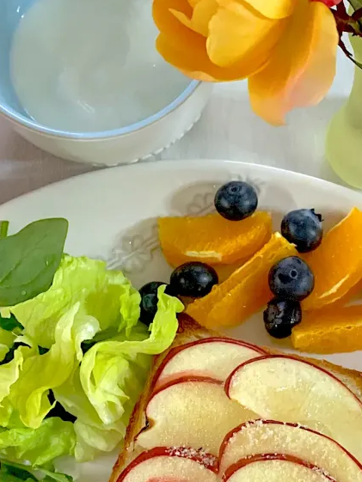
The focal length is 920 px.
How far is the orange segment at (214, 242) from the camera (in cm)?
40.1
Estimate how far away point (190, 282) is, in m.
0.398
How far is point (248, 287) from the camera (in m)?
0.395
